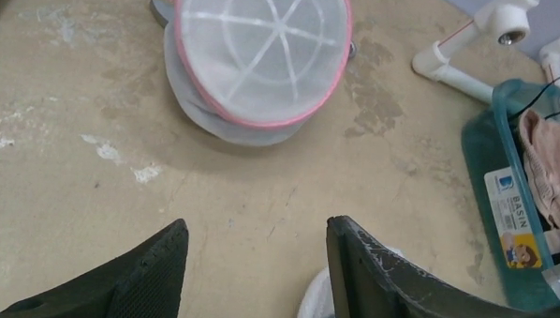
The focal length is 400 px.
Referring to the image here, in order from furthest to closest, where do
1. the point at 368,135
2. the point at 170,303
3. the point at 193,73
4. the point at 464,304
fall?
the point at 368,135
the point at 193,73
the point at 170,303
the point at 464,304

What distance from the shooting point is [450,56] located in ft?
1.745

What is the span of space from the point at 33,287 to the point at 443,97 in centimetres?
55.2

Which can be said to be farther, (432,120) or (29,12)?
(432,120)

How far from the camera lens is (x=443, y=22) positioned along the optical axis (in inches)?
25.92

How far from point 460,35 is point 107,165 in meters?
0.441

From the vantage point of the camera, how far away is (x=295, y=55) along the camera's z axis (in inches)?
12.87

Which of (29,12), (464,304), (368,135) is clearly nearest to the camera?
(464,304)

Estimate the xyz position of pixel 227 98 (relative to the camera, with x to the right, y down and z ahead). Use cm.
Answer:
(-4.0, -4.6, 30.2)

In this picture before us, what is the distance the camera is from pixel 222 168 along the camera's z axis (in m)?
0.386

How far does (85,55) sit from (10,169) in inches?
4.57

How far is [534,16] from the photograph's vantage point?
72.4cm

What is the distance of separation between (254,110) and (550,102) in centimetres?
52.4

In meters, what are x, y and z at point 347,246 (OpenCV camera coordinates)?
(0.021, 0.027, 0.125)

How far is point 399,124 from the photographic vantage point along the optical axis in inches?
20.80

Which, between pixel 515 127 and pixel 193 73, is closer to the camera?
pixel 193 73

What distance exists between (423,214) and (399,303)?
0.455m

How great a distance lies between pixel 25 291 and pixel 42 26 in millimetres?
217

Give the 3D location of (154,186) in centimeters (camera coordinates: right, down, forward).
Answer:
(-10.9, 2.3, 35.0)

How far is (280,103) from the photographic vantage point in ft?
1.072

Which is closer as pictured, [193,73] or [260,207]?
[193,73]

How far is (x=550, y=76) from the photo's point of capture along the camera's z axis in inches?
30.22

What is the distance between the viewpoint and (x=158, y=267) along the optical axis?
0.351 ft
